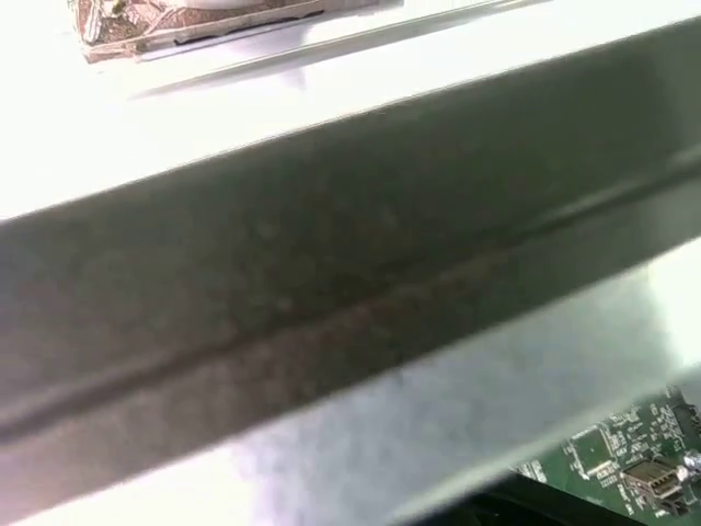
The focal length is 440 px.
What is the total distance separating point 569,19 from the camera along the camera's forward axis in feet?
0.797

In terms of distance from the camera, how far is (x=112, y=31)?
192mm

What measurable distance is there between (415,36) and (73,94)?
0.555ft

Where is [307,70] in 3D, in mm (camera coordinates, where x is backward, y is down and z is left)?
(-216, -99, 21)

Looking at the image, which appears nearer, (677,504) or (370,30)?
(677,504)

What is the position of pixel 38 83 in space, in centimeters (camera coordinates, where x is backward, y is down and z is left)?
(-19.4, -8.4, 14.0)

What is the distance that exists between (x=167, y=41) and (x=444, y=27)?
5.53 inches

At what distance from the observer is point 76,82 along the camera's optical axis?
0.197 m

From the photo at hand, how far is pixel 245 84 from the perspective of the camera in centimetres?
21.1

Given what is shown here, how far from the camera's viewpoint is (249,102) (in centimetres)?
21.1

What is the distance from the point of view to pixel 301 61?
216 mm

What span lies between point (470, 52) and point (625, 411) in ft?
0.627

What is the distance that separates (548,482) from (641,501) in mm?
43

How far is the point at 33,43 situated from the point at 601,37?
0.958ft

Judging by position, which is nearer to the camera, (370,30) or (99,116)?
(99,116)

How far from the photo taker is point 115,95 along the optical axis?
199 mm

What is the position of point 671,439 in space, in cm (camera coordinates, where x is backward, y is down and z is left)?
(-18.6, 7.4, -14.1)

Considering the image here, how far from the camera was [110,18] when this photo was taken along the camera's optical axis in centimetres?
19.2

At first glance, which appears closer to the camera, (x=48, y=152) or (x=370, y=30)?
(x=48, y=152)

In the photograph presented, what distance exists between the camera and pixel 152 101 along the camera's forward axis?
0.202m

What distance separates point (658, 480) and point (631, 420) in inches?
0.93
